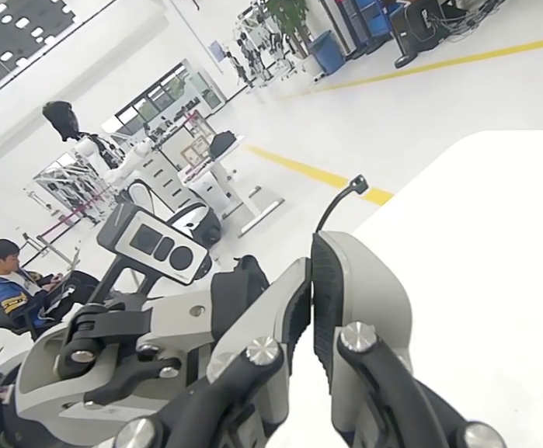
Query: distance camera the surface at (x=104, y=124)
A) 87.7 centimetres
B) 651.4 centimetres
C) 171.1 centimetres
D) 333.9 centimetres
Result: B) 651.4 centimetres
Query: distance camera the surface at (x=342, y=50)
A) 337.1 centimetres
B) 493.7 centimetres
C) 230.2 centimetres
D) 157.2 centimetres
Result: B) 493.7 centimetres
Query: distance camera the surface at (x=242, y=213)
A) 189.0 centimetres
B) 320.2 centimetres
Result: B) 320.2 centimetres
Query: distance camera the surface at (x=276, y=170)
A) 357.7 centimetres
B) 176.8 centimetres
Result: A) 357.7 centimetres
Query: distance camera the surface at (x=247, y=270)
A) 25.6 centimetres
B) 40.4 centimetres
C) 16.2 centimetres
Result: C) 16.2 centimetres
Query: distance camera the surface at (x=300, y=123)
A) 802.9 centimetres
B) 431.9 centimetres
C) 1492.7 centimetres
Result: B) 431.9 centimetres
